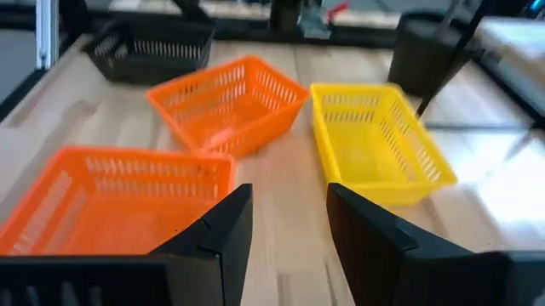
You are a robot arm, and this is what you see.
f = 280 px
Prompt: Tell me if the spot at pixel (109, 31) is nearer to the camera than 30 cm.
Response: no

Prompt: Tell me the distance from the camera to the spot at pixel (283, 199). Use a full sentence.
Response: The z-distance from the camera to the spot at pixel (283, 199) is 28.8 cm.

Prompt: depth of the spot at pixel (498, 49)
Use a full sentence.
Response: From where the picture was taken, the spot at pixel (498, 49) is about 25.4 cm away.

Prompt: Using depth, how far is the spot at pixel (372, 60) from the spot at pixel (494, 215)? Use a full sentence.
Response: The straight-line distance between the spot at pixel (372, 60) and the spot at pixel (494, 215) is 31.6 cm.

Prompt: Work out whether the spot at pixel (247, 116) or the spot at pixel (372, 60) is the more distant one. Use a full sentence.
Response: Given the spot at pixel (247, 116) and the spot at pixel (372, 60), the farther one from the lens is the spot at pixel (372, 60).

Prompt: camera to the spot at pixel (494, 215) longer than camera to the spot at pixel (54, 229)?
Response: yes

